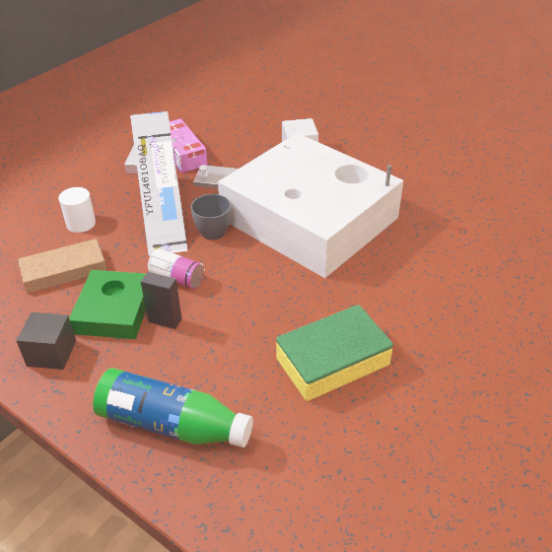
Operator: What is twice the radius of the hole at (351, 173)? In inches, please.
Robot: ~2 inches.
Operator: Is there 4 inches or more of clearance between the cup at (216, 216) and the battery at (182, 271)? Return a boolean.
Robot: False
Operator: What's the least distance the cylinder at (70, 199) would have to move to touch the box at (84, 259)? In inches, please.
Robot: ~2 inches.
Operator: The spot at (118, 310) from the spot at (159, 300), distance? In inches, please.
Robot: ~2 inches.
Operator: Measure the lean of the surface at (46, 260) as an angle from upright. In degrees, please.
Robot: ~90 deg.
